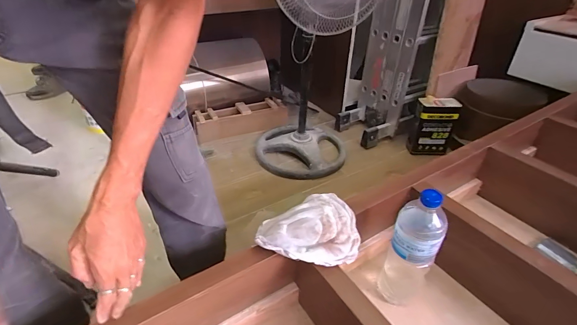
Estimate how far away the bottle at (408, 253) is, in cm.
57.6
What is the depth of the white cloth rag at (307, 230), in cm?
57.6
